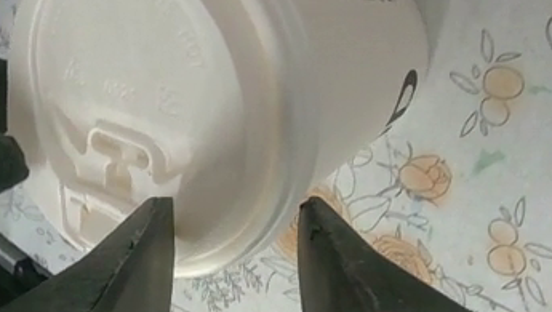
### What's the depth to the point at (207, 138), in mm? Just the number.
147

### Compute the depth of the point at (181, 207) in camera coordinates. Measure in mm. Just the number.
156

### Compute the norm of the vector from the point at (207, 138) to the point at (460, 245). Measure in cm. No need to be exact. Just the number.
14

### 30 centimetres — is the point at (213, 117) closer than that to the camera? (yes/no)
Yes

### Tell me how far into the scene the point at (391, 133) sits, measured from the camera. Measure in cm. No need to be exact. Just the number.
26

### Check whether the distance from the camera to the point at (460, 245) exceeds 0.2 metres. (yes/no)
Yes

